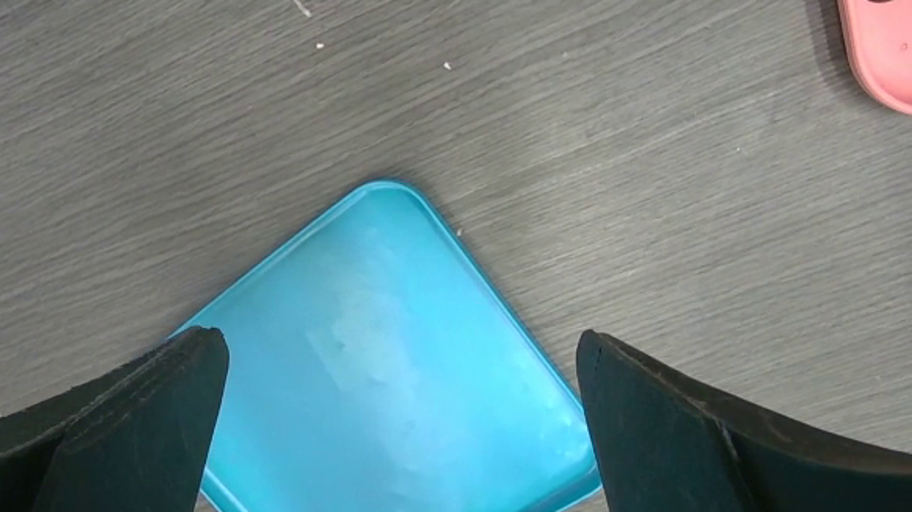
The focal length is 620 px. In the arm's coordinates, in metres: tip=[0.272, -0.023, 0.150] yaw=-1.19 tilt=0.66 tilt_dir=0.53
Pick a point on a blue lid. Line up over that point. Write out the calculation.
Blue lid: pixel (400, 428)
Going straight down, the gripper lands at: (436, 241)
Error right in the image ≈ -0.017 m
Error up in the image ≈ -0.097 m
Image right, in the arm's axes = (cos(yaw), sin(yaw)) = (cos(-1.19), sin(-1.19)) = (0.372, -0.928)
Image up, in the arm's axes = (-sin(yaw), cos(yaw)) = (0.928, 0.372)
Move = error right · image right + error up · image up = -0.017 · (0.372, -0.928) + (-0.097) · (0.928, 0.372) = (-0.096, -0.020) m
Goal = tip + move = (0.272, -0.023) + (-0.096, -0.020) = (0.176, -0.043) m
Distance to move = √((-0.096)² + (-0.020)²) = 0.098 m
Lined up already (within 0.02 m)? 0.098 ≥ 0.02, so no
